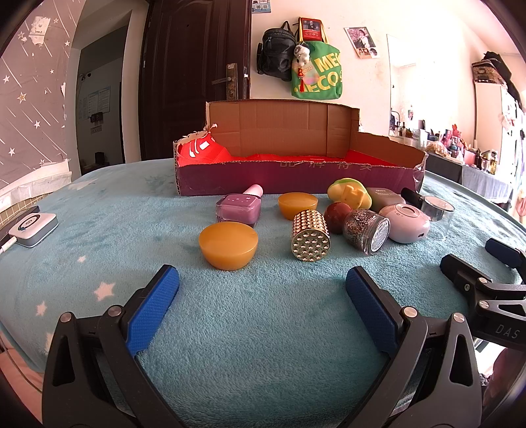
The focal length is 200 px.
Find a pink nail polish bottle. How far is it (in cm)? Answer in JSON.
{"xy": [236, 207], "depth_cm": 16.5}
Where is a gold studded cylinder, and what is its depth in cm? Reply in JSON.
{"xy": [311, 241], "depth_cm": 12.1}
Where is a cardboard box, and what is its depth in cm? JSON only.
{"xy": [283, 146], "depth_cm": 46.4}
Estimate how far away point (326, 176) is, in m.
0.228
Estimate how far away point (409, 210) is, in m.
0.147
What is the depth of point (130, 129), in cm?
120.6
